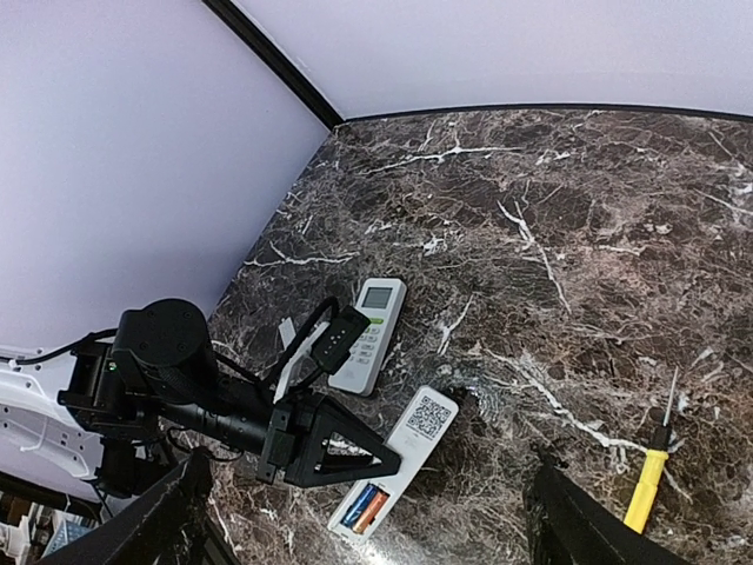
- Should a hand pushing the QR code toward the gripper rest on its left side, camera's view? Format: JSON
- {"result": "no"}
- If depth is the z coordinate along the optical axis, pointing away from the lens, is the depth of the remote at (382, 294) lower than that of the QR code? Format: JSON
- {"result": "no"}
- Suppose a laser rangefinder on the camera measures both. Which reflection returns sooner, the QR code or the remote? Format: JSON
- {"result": "the QR code"}
